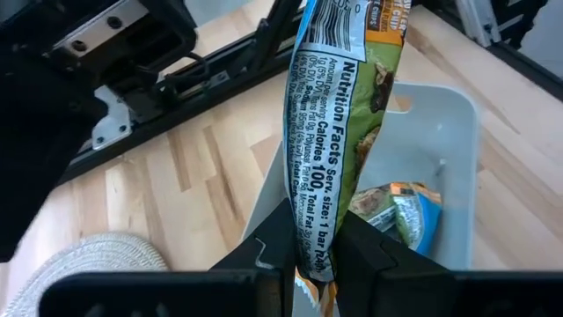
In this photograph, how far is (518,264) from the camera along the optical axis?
7.98 inches

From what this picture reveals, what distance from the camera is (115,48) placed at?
0.135 meters

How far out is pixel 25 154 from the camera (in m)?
0.116

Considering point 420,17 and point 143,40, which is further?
point 420,17

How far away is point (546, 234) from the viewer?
0.208 metres

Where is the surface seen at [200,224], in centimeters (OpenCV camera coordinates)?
(-8.3, 6.3, 28.1)

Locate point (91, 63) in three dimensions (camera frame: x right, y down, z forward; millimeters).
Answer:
(-94, -47, 137)

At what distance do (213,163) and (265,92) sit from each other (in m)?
0.109

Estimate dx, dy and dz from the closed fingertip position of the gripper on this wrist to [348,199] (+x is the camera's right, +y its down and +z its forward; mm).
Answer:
(8, -8, -30)

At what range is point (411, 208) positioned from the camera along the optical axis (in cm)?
19.4

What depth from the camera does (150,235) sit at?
28.7 centimetres

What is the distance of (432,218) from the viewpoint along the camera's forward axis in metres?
0.190

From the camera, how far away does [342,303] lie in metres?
0.082

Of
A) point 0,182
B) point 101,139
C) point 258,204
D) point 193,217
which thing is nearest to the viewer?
point 0,182

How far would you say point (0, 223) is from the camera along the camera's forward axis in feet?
0.346

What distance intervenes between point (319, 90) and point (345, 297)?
5.7 centimetres

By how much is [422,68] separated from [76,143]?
0.320m

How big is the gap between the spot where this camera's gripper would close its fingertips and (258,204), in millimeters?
113

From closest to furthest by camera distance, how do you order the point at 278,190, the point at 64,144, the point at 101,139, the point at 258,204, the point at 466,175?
the point at 64,144, the point at 466,175, the point at 258,204, the point at 278,190, the point at 101,139

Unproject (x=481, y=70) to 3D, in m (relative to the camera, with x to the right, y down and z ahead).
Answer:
(0.203, -0.093, 0.290)

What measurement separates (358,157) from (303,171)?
0.051ft

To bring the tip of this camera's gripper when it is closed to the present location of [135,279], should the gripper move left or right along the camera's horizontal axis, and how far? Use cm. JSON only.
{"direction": "left", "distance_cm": 2.8}

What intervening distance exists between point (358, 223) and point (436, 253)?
5.55 inches

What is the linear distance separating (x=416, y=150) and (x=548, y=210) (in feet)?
0.339

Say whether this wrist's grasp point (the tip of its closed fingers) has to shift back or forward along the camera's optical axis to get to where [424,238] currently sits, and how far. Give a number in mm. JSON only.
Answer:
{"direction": "forward", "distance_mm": 73}

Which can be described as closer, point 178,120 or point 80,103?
point 80,103

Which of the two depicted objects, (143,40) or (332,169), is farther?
(143,40)
